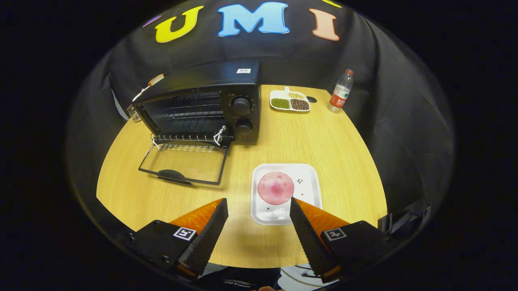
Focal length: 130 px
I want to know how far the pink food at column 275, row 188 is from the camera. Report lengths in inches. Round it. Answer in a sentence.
The pink food at column 275, row 188 appears at a camera distance of 11in.
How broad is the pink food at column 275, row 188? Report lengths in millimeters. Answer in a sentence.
The width of the pink food at column 275, row 188 is 83mm.
